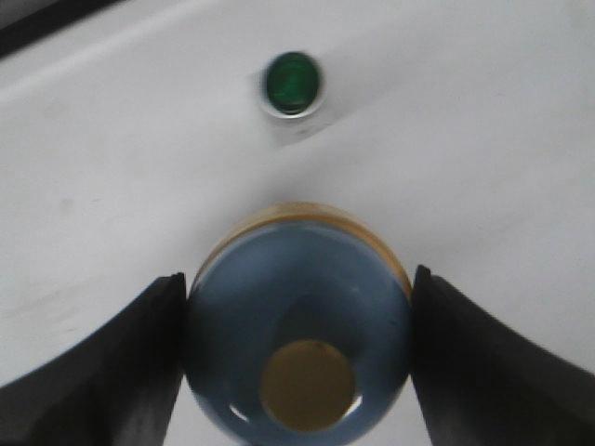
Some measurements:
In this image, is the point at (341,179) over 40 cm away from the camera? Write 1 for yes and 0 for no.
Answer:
0
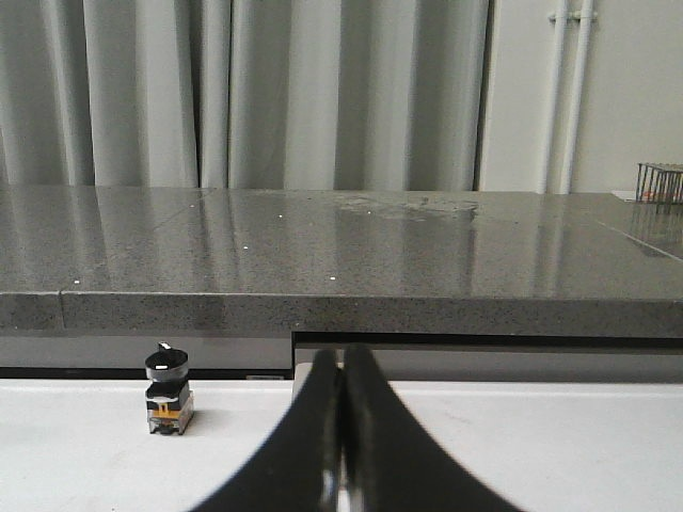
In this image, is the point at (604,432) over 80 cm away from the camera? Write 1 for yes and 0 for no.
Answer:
0
